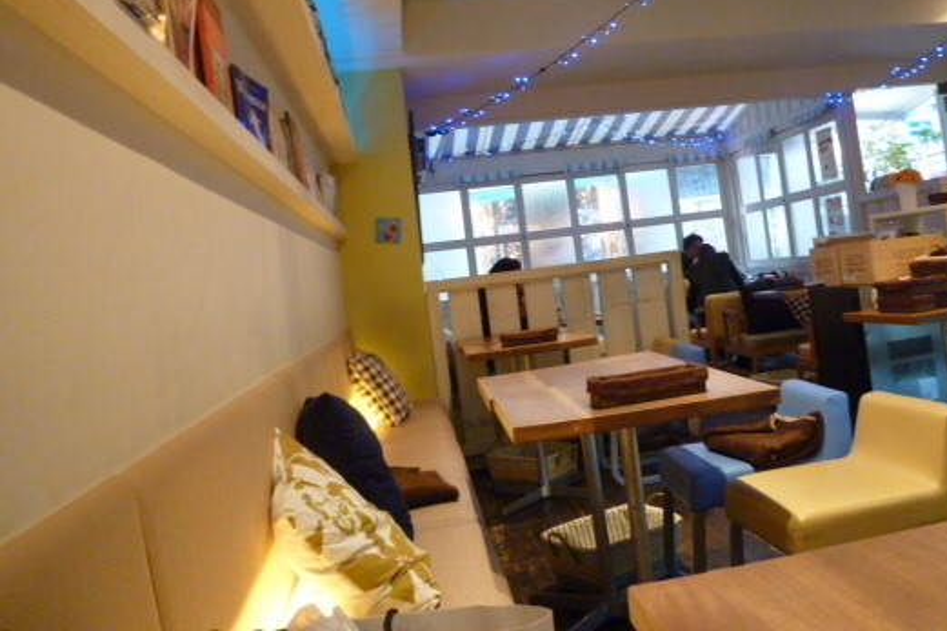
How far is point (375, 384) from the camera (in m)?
3.81
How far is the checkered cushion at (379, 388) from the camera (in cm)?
387.0
